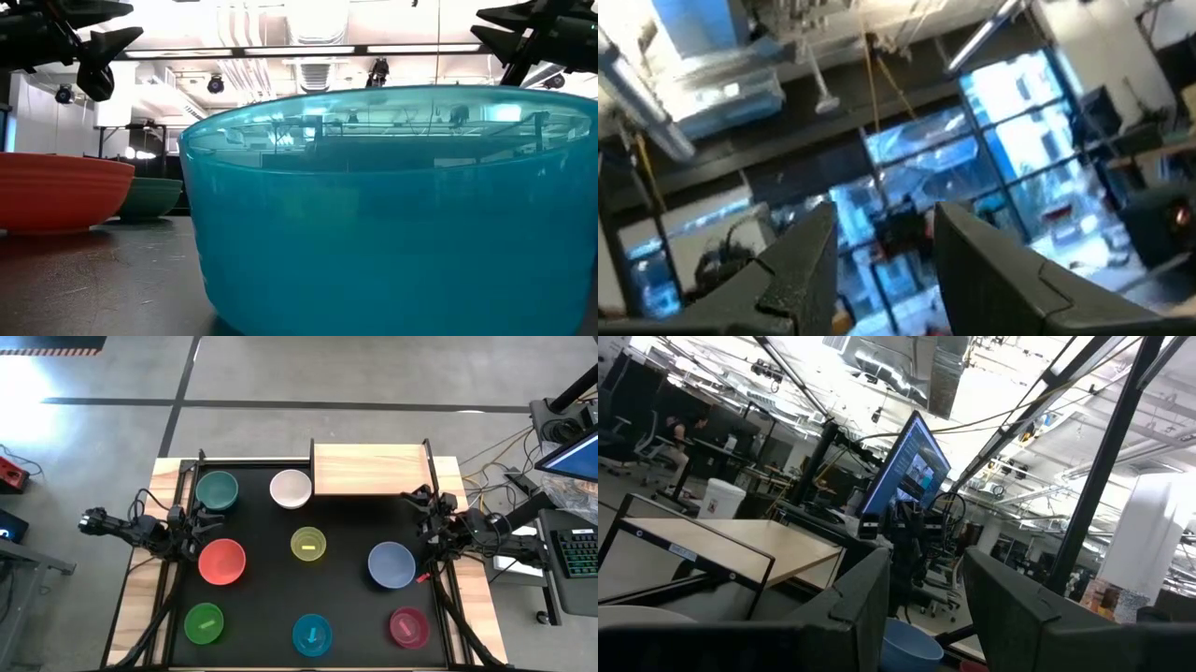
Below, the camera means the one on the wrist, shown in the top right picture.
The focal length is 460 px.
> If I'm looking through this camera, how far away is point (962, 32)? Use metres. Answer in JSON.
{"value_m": 4.96}
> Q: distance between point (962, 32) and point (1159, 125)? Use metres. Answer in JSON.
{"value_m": 2.39}
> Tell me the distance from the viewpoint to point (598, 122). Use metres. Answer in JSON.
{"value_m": 3.53}
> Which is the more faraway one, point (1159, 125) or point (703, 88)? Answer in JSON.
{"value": "point (703, 88)"}
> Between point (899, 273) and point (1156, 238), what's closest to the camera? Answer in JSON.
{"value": "point (1156, 238)"}
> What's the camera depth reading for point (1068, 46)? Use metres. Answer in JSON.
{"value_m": 4.61}
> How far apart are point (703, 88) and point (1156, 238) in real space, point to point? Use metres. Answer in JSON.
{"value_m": 3.59}
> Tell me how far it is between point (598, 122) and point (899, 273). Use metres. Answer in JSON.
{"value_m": 2.78}
